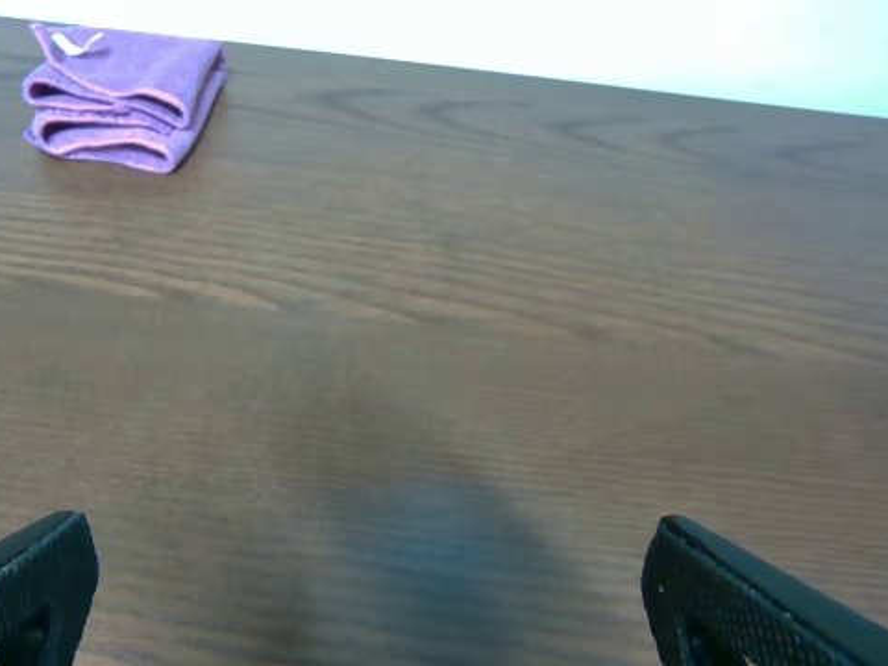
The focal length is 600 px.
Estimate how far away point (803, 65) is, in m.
0.57
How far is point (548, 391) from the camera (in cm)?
29.8
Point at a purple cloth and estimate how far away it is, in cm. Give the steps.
Location: (124, 98)
Opposite edges: (22, 88), (210, 109)
Apparent span = √((210 − 22)² + (109 − 88)²) = 189 px
Actual span ≈ 11.8 cm
Distance from the camera = focal length × actual span / apparent span = 600 × 11.8 / 189 = 37.5 cm
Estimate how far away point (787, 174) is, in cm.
48.3
